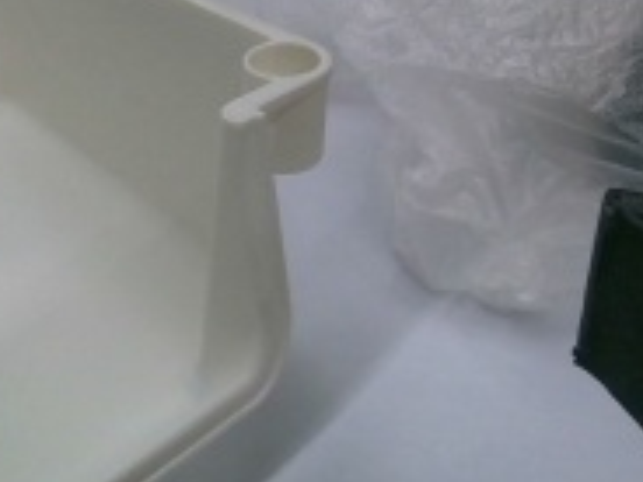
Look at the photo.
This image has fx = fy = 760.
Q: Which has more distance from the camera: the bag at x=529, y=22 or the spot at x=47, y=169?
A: The spot at x=47, y=169
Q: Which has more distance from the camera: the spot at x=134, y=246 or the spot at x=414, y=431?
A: The spot at x=134, y=246
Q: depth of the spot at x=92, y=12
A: 8.5 inches
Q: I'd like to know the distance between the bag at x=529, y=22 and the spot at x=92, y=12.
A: 4.9 inches
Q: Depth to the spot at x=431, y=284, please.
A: 9.0 inches
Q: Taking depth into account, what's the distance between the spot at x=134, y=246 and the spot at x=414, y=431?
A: 3.8 inches
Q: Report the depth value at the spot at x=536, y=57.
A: 8.3 inches
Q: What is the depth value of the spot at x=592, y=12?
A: 8.3 inches
